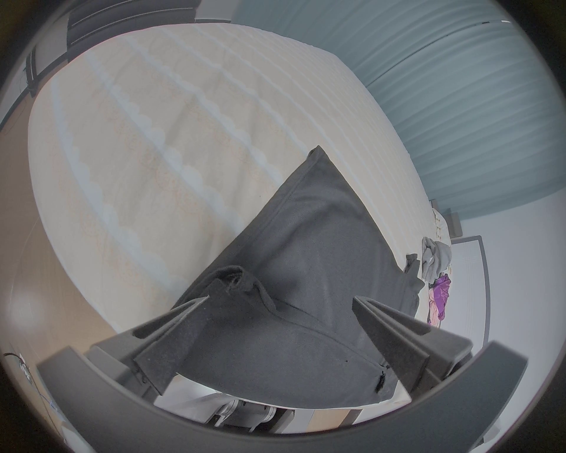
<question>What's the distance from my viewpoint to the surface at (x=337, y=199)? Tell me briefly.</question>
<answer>The surface at (x=337, y=199) sits 0.225m from the camera.</answer>
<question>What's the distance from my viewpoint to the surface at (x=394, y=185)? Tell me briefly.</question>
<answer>The surface at (x=394, y=185) sits 0.423m from the camera.</answer>
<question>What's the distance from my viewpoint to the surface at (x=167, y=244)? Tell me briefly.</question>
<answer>The surface at (x=167, y=244) sits 0.109m from the camera.</answer>
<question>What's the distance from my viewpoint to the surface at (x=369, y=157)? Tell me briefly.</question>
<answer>The surface at (x=369, y=157) sits 0.346m from the camera.</answer>
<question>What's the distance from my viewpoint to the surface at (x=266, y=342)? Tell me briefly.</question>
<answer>The surface at (x=266, y=342) sits 0.132m from the camera.</answer>
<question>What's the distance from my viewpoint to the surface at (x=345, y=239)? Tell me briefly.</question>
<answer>The surface at (x=345, y=239) sits 0.219m from the camera.</answer>
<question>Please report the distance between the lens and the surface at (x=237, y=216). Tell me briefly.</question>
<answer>The distance from the camera to the surface at (x=237, y=216) is 0.146m.</answer>
